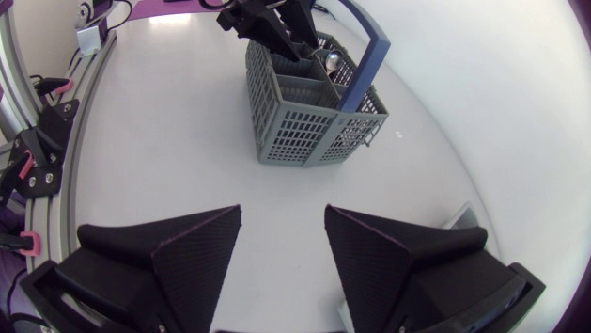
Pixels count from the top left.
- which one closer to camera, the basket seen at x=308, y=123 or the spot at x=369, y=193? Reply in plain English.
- The basket seen at x=308, y=123 is closer to the camera.
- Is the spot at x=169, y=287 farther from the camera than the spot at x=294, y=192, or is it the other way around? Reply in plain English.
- The spot at x=294, y=192 is the farther one.
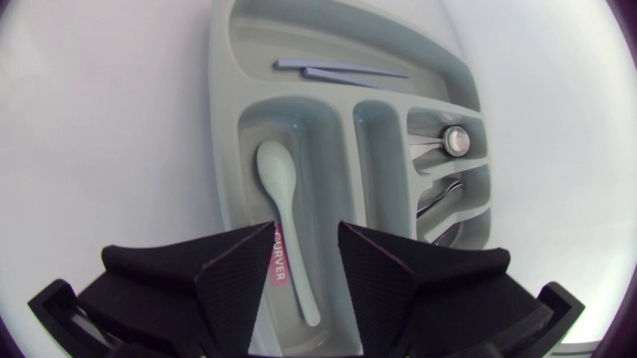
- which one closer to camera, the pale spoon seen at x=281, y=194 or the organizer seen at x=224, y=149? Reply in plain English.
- The organizer is closer to the camera.
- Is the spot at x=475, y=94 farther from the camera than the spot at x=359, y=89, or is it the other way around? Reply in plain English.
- The spot at x=475, y=94 is the farther one.
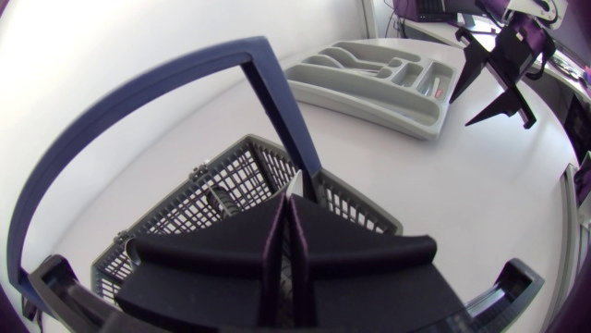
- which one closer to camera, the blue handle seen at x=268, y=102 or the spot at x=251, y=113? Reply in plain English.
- The blue handle seen at x=268, y=102 is closer to the camera.
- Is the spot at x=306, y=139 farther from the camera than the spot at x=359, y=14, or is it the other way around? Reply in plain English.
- The spot at x=359, y=14 is the farther one.
